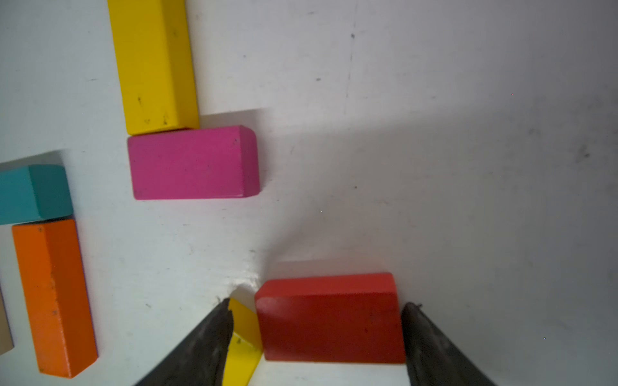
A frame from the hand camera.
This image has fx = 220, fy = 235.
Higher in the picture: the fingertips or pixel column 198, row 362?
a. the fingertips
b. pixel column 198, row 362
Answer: a
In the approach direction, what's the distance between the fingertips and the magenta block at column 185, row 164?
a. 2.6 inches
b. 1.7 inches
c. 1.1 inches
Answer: c
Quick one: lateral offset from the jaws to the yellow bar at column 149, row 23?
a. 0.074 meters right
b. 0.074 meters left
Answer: b
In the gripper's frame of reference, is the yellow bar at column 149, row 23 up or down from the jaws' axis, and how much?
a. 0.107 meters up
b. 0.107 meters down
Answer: a
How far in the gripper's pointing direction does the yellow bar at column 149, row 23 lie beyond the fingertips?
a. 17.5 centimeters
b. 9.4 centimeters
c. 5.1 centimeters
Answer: c
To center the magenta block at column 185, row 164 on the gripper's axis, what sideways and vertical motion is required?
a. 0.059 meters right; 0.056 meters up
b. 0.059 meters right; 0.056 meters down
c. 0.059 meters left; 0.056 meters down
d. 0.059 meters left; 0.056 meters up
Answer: d
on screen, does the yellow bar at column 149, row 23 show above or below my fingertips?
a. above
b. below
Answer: a
